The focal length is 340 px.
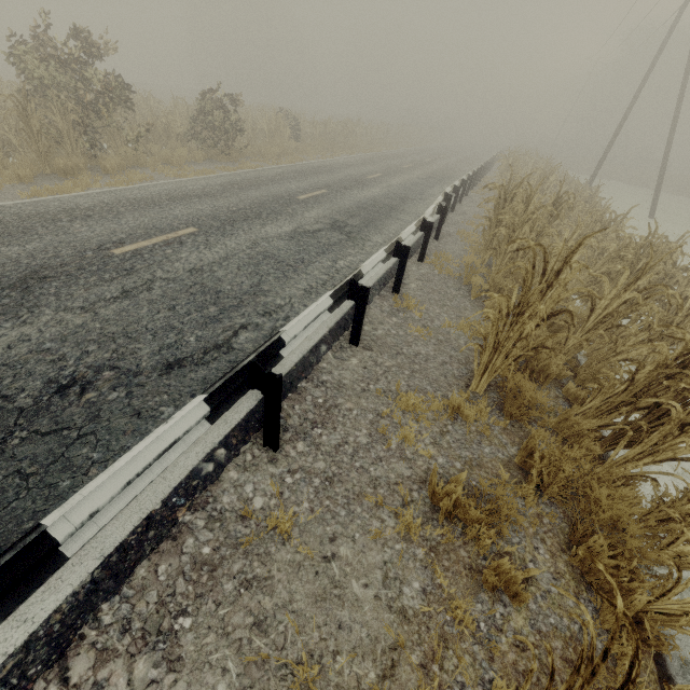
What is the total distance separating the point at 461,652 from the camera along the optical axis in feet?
7.24

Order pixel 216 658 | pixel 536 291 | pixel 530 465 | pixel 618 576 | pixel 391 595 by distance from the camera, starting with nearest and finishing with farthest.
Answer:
pixel 216 658 < pixel 391 595 < pixel 618 576 < pixel 530 465 < pixel 536 291

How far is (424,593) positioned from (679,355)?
11.1 ft

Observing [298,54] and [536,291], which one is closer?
[536,291]

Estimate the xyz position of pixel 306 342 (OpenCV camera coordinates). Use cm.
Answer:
(-50, -3, 446)

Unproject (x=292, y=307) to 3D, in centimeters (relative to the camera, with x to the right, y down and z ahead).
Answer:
(-77, -54, 505)

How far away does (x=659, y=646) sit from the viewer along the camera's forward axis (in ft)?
7.48

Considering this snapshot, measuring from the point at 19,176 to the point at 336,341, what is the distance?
968 cm

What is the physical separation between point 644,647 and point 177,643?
10.0 feet

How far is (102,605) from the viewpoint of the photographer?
6.89 feet

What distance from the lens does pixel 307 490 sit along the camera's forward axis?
2965 millimetres

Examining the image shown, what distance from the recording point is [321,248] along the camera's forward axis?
7.12 metres

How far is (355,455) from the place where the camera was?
10.9 ft

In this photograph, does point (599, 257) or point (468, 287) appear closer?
point (468, 287)

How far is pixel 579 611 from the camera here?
2520mm

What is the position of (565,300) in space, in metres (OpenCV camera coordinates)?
(4.85, -0.98, 7.59)

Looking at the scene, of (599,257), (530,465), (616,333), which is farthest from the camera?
(599,257)

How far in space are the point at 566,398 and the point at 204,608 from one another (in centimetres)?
467

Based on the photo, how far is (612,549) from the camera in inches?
107

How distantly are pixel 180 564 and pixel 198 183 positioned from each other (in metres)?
10.4
